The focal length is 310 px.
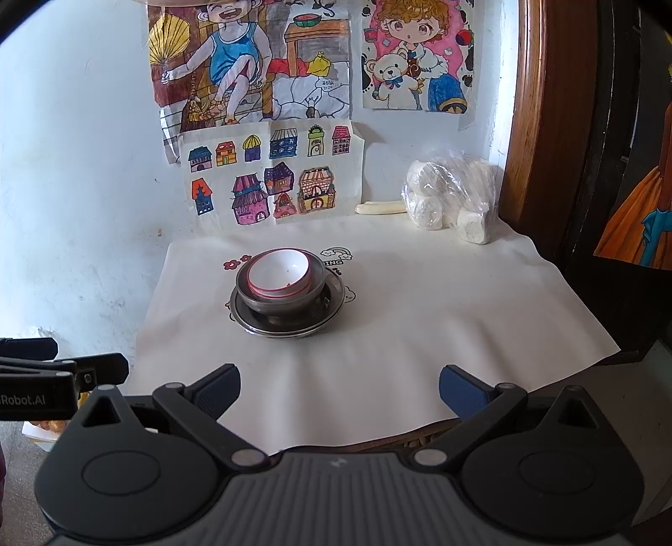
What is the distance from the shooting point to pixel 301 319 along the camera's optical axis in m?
0.393

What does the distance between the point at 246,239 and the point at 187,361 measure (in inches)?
12.20

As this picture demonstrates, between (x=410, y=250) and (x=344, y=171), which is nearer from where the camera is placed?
(x=410, y=250)

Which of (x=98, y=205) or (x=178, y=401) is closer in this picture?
(x=178, y=401)

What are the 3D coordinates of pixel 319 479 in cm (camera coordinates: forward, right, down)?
(4.9, -0.4, 3.4)

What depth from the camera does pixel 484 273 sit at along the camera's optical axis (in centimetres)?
50.8

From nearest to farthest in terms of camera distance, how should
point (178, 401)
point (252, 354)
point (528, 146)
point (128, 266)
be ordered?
1. point (178, 401)
2. point (252, 354)
3. point (528, 146)
4. point (128, 266)

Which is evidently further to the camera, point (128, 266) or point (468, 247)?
point (128, 266)

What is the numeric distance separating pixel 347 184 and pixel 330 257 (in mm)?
189

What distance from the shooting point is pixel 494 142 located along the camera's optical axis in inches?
24.77

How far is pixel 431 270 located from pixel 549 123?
0.463m

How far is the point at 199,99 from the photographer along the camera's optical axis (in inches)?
17.68

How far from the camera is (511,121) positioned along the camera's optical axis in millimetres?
563

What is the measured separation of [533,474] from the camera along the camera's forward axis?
0.044 meters

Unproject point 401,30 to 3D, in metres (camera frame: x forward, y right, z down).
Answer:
(0.439, 0.120, -0.514)

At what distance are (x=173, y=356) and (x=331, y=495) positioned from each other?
1.345 feet

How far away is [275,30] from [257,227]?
16.21 inches

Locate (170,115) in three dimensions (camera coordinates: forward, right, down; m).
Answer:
(0.449, -0.316, -0.331)

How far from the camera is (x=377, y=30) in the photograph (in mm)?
433

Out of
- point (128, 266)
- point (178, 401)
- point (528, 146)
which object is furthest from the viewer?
point (128, 266)

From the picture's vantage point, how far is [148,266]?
2.091 feet

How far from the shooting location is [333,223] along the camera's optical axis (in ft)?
2.124

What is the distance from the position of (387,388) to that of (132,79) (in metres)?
0.672
